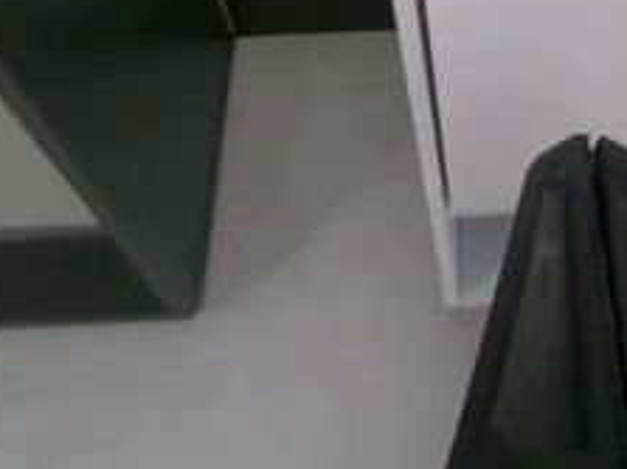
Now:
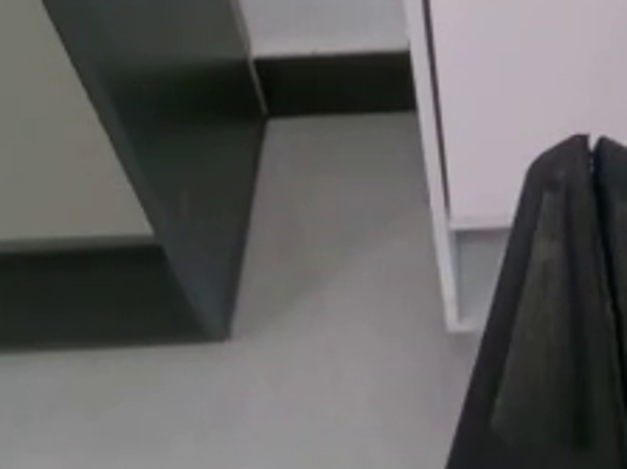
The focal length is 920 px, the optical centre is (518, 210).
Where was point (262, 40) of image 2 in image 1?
out of view
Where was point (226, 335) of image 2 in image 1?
[195, 308]
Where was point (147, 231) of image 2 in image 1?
[87, 219]
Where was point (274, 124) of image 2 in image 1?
[243, 44]
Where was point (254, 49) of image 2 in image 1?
out of view
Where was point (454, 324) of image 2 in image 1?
[453, 300]
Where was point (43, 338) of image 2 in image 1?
out of view
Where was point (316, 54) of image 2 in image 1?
out of view
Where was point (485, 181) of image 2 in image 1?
[490, 168]
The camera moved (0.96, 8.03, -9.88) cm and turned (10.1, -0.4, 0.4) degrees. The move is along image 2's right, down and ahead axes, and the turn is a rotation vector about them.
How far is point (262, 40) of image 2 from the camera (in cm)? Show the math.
Same point in image 1: out of view, so can't triangulate
Depth ~ 80.8 cm
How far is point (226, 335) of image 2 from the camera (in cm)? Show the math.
Same point in image 1: (195, 308)
Lens distortion: small
Without the rotation = (195, 308) rotated by (-10.1, 0.4, -0.4) degrees = (192, 479)
Parallax in y = 479 - 335 = 144 px
Pixels from centre = 479 - 210 = 269 px
Depth = (focal length * move down - pixels from centre * move ahead) / parallax = (920 * 8.03 - 269 * (-9.88)) / 144 = (7387.6 - (-2657.72)) / 144 = 10045.32 / 144 = 69.8 cm
